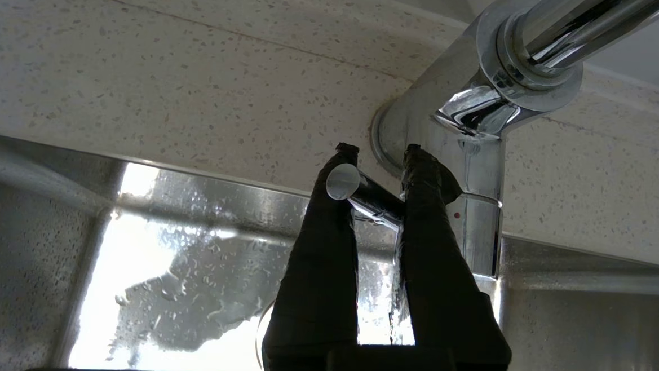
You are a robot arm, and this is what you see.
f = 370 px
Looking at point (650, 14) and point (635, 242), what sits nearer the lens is point (650, 14).
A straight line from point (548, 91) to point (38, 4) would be 9.5in long.
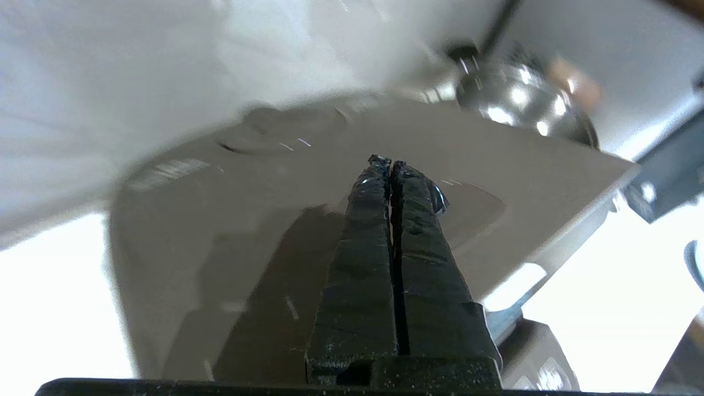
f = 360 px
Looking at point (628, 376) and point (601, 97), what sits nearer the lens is point (628, 376).
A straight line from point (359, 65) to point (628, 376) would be 24.3in long.
